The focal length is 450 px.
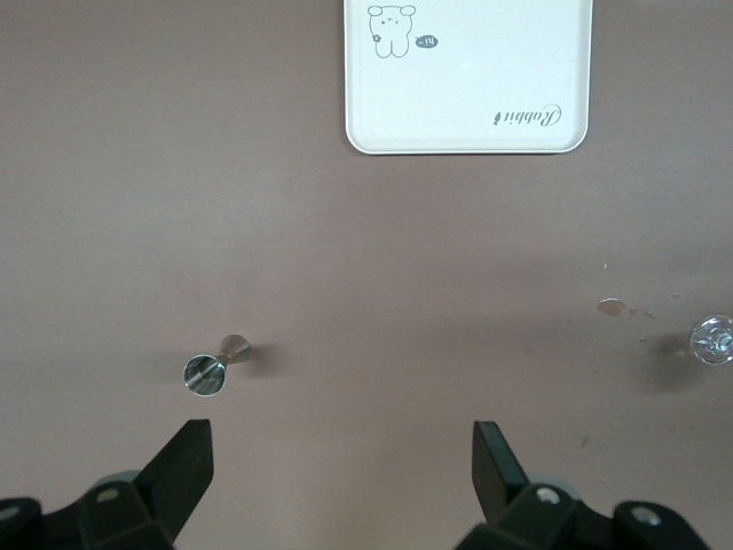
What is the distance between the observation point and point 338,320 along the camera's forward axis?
600 millimetres

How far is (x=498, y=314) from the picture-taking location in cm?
59.9

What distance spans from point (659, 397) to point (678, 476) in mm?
122

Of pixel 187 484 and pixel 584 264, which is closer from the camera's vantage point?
pixel 187 484

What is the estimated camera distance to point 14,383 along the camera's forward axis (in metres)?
0.608

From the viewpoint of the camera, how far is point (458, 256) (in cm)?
59.0

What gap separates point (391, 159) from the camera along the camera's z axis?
1.889 feet

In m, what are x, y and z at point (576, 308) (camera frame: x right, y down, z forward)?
(0.280, 0.039, 0.598)

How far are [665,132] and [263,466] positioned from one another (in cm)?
70.5

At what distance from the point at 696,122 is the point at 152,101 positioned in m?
0.704

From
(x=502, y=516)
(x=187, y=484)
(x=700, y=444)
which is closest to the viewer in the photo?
(x=502, y=516)

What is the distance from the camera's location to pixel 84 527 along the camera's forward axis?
0.312 feet

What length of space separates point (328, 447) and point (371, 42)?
54.1 centimetres

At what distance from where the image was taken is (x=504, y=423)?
2.023 feet

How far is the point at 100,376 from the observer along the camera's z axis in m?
0.608

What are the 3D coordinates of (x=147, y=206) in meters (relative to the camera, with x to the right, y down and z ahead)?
(-0.294, -0.096, 0.582)
